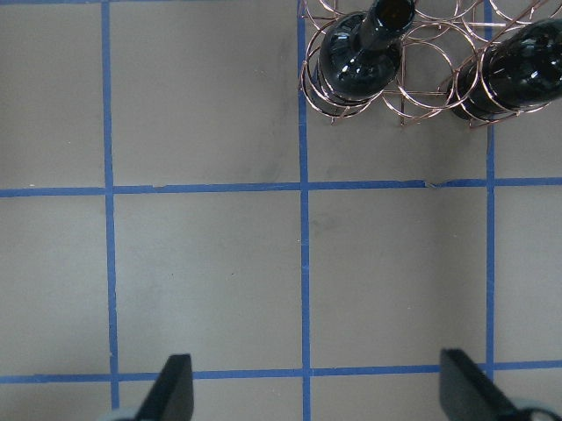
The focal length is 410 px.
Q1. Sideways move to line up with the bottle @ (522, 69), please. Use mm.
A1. 197 mm right

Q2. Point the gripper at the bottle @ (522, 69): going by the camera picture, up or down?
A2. up

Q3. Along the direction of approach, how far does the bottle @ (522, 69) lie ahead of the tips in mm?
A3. 210 mm

